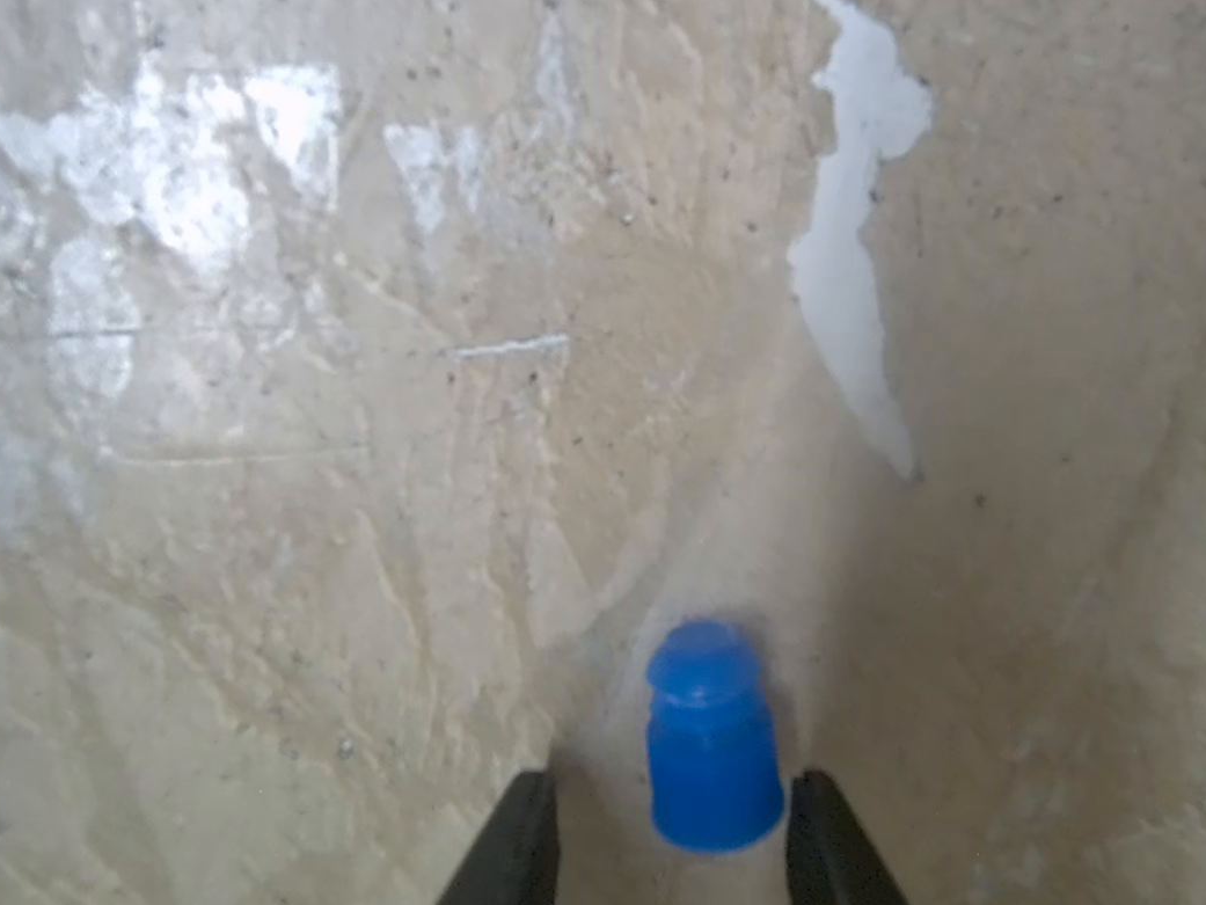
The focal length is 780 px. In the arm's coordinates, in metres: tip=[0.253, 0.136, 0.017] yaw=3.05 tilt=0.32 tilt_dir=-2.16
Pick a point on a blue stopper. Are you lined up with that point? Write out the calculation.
Blue stopper: pixel (715, 767)
Where the gripper would land: (673, 821)
Offset right in the image ≈ 0.004 m
Offset up in the image ≈ 0.009 m
Image right, in the arm's axes = (cos(yaw), sin(yaw)) = (cos(3.05), sin(3.05)) = (-0.996, 0.091)
Image up, in the arm's axes = (-sin(yaw), cos(yaw)) = (-0.091, -0.996)
Move = offset right × image right + offset up × image up = 0.004 × (-0.996, 0.091) + 0.009 × (-0.091, -0.996) = (-0.005, -0.009) m
Goal = tip + move = (0.253, 0.136) + (-0.005, -0.009) = (0.248, 0.127) m
Distance to move = √((-0.005)² + (-0.009)²) = 0.010 m
Lined up (within 0.02 m)? 0.010 < 0.02, so yes
